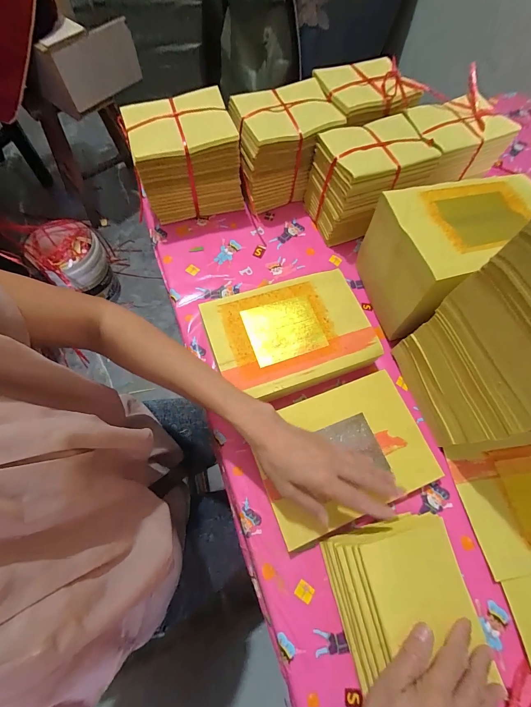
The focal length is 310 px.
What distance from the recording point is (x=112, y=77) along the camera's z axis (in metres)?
1.107

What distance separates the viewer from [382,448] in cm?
41.9

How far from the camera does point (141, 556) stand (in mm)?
286

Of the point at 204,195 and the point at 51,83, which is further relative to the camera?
the point at 51,83

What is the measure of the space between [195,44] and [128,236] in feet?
3.054

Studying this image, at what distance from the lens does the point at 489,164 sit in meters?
0.540

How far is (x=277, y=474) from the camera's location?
32.4 centimetres

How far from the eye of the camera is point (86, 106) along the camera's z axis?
113.2 centimetres

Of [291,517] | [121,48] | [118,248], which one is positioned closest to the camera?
[291,517]

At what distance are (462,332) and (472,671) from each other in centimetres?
32.8

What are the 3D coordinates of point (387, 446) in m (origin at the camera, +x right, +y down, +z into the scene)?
(0.167, 0.127, 0.419)

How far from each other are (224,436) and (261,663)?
2.290 ft

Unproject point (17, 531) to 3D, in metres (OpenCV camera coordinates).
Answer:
(-0.151, 0.108, 0.186)

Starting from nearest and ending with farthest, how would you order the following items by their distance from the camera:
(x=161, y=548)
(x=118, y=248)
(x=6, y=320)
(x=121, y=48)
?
(x=6, y=320)
(x=161, y=548)
(x=121, y=48)
(x=118, y=248)

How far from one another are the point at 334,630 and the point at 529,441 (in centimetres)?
37.2

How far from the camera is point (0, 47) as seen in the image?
1005 mm

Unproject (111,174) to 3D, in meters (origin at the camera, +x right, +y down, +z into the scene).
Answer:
(-0.747, -0.873, 1.489)

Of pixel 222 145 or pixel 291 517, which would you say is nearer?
pixel 291 517

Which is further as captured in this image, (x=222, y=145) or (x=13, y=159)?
(x=13, y=159)

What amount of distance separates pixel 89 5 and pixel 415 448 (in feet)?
7.295

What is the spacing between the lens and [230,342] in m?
0.431

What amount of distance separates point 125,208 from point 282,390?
1624mm

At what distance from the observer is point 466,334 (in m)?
0.345
